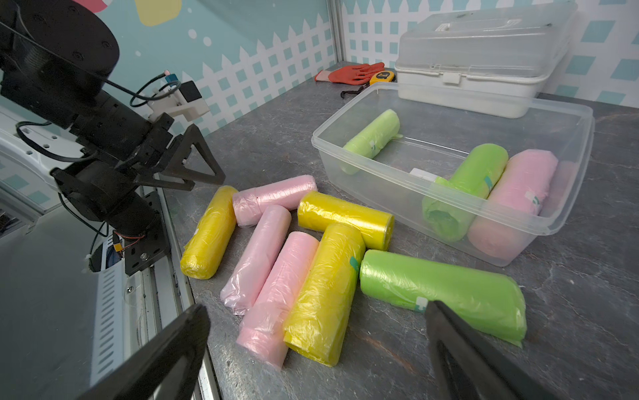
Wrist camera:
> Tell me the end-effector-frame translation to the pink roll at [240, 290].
left by 8.7 cm, down by 12.0 cm, forward by 12.1 cm
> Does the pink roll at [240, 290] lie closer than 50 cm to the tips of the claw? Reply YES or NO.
YES
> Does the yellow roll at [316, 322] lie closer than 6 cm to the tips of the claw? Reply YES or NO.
NO
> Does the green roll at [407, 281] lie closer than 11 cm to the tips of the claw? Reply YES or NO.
NO
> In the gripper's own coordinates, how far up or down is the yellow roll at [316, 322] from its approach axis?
down by 10.6 cm
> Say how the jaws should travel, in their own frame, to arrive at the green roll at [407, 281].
right by 9.2 cm, down by 8.8 cm, forward by 10.5 cm
